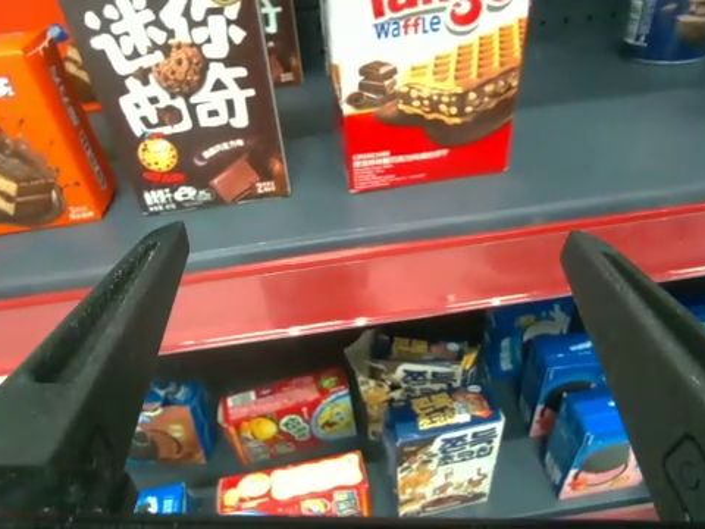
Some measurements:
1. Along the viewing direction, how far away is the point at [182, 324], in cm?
roughly 24.9cm
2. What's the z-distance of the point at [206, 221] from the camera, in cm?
roughly 28.0cm
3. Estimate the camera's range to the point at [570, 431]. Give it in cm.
roughly 49.5cm
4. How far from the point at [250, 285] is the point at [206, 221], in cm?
roughly 5.8cm
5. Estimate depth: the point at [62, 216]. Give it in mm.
roughly 286mm
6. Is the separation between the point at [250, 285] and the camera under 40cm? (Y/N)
Y
